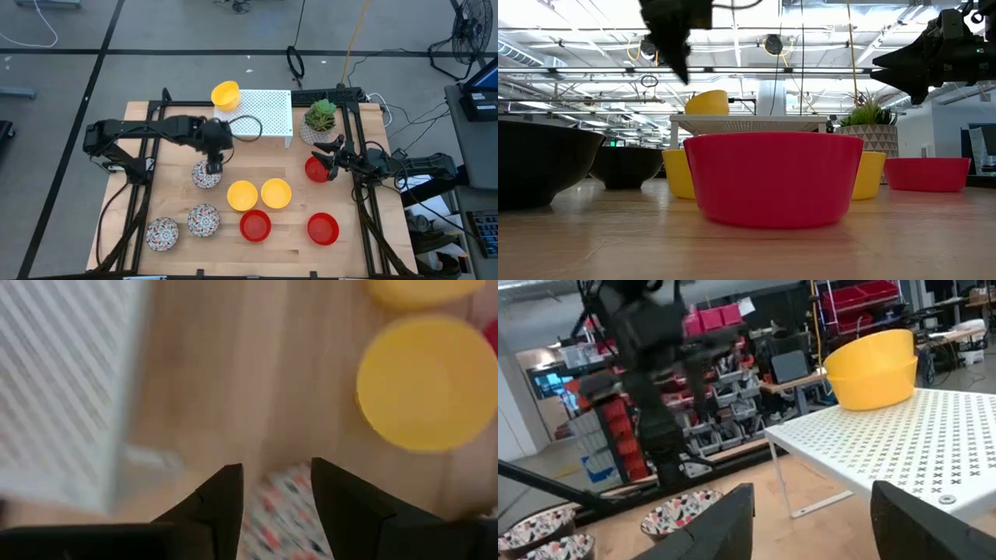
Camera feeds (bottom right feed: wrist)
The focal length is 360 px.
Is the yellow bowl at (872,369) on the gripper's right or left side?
right

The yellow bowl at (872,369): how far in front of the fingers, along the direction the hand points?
334 millimetres

